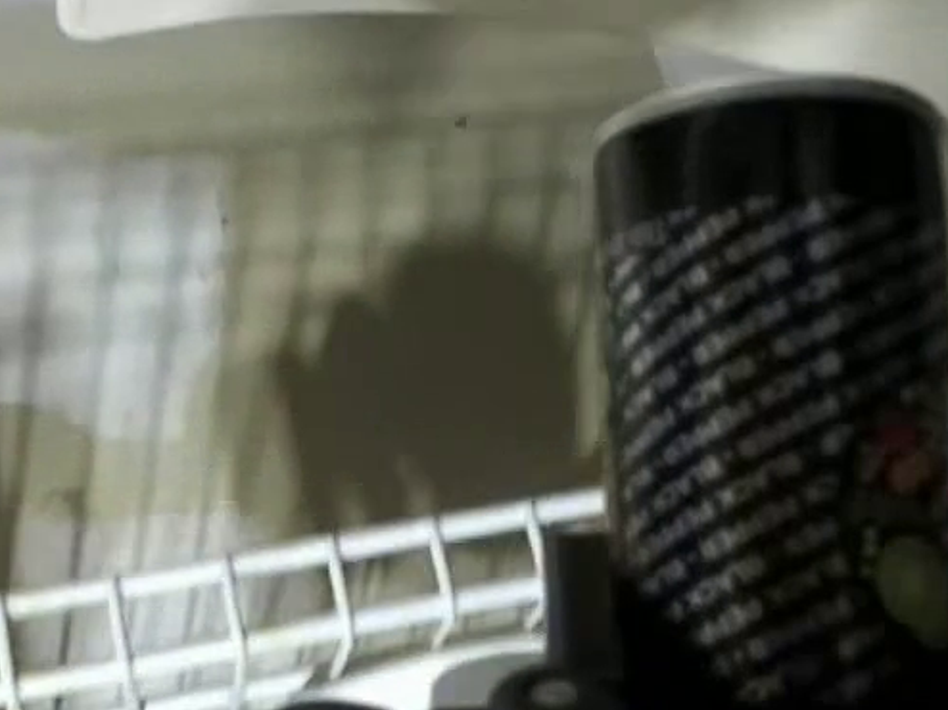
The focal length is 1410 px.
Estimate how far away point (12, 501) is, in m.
0.674
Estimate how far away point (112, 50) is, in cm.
73.7
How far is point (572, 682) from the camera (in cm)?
12.7
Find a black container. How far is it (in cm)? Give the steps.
Location: (768, 183)
Opposite edges: (763, 82), (793, 701)
Apparent size = √((793 - 763)² + (701 - 82)²) = 620 px
Physical size ≈ 6.5 cm
Depth = focal length × physical size / apparent size = 1410 × 6.5 / 620 = 14.8 cm
